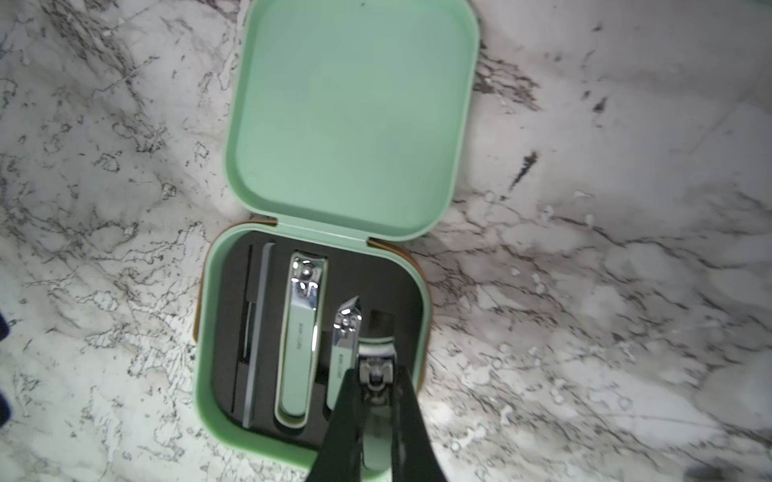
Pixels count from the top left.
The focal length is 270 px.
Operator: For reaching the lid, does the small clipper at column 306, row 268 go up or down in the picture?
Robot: up
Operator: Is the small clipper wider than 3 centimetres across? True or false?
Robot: false
